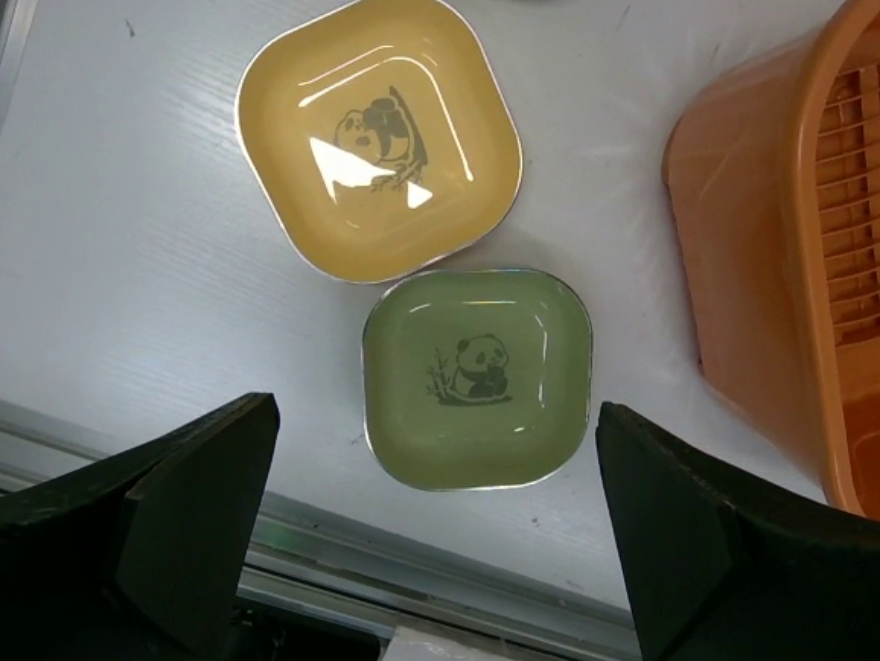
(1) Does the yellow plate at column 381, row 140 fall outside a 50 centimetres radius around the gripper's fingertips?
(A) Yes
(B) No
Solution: (B) No
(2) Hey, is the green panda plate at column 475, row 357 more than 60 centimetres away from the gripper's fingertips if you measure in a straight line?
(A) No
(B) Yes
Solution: (A) No
